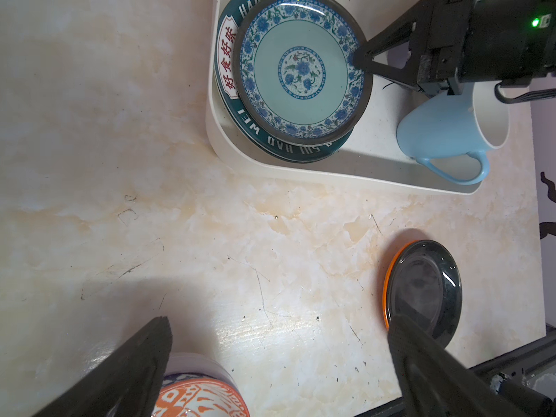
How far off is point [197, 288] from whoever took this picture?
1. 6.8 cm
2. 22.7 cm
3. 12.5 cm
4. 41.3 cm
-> 2
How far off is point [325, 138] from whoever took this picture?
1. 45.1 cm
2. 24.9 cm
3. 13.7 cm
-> 2
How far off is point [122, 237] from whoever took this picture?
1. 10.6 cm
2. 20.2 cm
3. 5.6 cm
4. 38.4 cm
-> 2
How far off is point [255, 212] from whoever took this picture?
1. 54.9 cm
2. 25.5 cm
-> 2
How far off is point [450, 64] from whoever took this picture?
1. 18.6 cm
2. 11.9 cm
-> 1
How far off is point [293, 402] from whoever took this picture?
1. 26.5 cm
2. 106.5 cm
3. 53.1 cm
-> 1
